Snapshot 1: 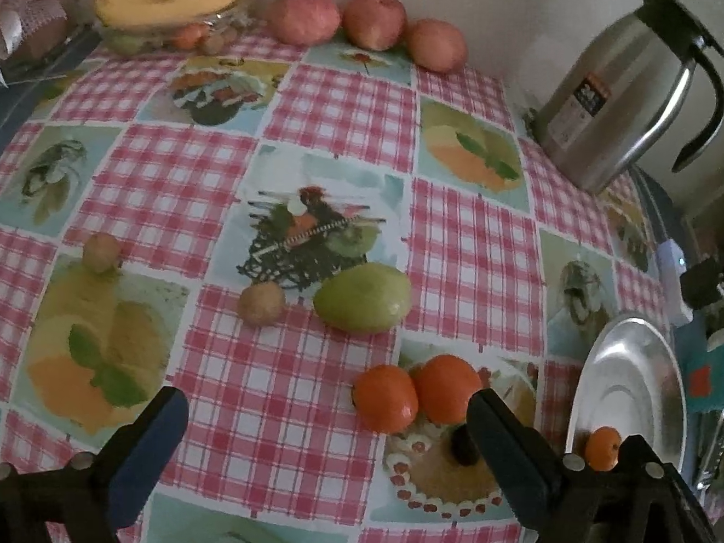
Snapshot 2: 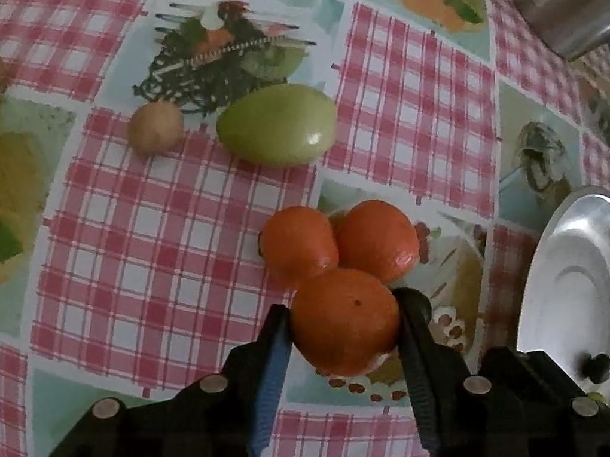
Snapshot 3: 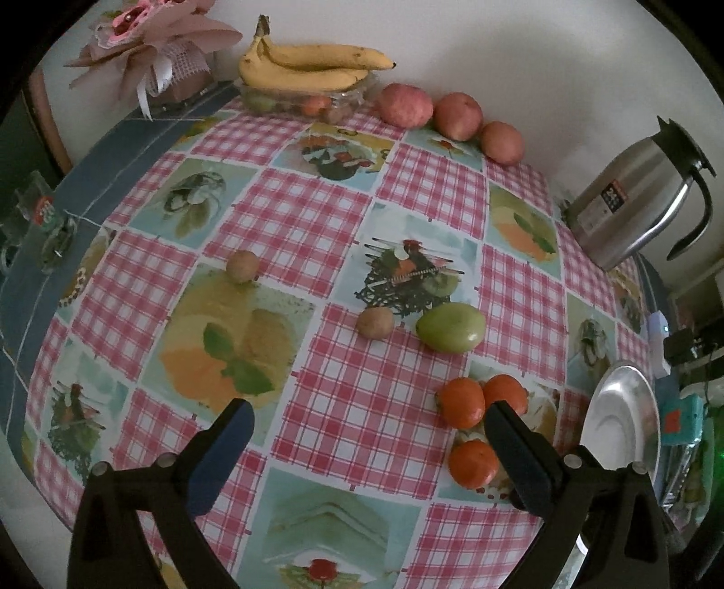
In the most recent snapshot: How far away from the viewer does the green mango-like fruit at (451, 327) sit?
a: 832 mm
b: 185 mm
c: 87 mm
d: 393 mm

b

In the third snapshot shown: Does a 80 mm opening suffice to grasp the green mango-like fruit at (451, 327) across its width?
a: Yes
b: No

a

